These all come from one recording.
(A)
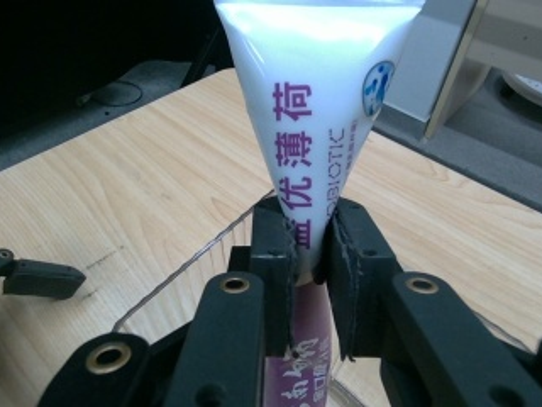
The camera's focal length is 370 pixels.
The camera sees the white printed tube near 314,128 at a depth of 74 millimetres.
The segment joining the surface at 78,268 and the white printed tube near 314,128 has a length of 249 millimetres.
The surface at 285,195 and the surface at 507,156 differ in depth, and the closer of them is the surface at 285,195.
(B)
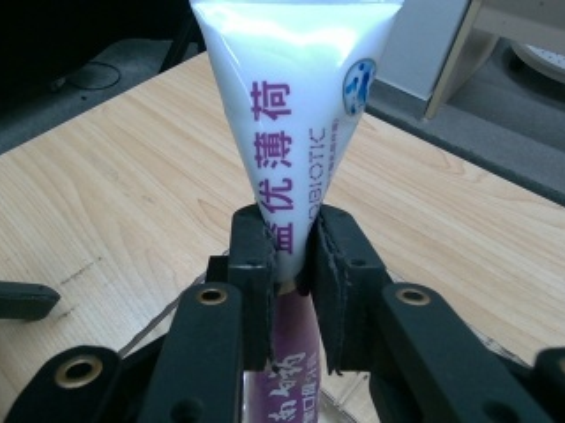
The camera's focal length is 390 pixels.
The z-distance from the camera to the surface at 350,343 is 79 millimetres.
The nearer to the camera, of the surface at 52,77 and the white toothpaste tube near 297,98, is the white toothpaste tube near 297,98.
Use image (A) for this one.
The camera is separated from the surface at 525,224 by 306 millimetres.
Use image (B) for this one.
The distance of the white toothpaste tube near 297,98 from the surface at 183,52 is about 1366 millimetres.
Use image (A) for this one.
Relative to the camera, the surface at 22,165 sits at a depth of 335 millimetres.
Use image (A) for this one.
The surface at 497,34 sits 1037 millimetres from the camera.
